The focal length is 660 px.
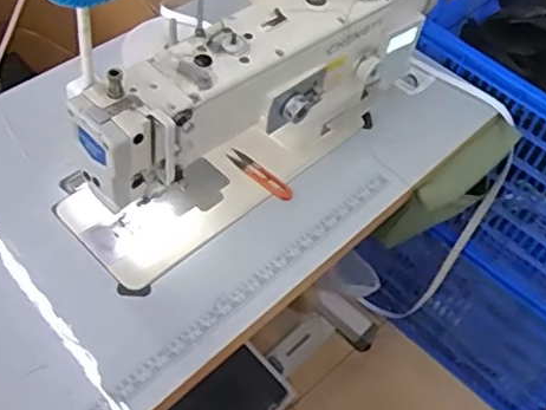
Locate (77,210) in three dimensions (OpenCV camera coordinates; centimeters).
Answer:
(-26.0, 0.8, 86.6)

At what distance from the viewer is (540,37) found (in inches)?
46.62

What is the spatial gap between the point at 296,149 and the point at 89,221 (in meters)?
0.321

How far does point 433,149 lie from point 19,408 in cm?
69.3

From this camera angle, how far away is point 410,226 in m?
1.041

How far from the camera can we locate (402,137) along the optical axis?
1045 millimetres

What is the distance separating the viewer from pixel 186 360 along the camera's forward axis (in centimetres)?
76.3

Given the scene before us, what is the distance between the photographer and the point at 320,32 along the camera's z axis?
812mm

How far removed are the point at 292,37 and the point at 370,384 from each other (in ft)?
3.348

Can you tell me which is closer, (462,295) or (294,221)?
(294,221)

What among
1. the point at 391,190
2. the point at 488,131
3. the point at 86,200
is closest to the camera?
the point at 86,200

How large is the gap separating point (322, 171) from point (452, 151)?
22.1cm

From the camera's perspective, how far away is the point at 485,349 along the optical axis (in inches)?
59.16

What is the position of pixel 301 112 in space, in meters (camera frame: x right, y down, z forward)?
(0.038, -0.120, 0.856)

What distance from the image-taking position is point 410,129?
105.9 centimetres

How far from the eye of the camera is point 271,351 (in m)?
1.568

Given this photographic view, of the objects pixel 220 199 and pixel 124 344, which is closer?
pixel 124 344

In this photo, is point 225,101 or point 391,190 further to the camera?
point 391,190

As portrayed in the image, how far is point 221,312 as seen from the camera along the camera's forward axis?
809 mm

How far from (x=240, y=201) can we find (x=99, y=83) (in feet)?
0.947

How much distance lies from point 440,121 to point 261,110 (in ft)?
1.271

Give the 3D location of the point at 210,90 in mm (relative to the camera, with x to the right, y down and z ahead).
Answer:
(-69, -127, 725)

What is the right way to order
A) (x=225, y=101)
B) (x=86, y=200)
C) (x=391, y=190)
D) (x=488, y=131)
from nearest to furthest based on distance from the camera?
1. (x=225, y=101)
2. (x=86, y=200)
3. (x=391, y=190)
4. (x=488, y=131)
